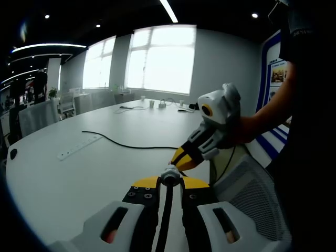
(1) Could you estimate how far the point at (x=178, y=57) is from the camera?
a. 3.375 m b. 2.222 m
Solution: b
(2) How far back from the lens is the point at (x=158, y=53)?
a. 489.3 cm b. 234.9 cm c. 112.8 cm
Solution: b
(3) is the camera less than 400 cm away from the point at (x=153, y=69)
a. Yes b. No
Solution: a
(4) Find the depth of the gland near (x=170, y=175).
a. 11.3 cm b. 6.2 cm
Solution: a
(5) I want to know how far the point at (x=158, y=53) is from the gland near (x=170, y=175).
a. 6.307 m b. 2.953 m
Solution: b
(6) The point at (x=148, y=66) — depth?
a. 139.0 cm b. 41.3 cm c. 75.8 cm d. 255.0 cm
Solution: d
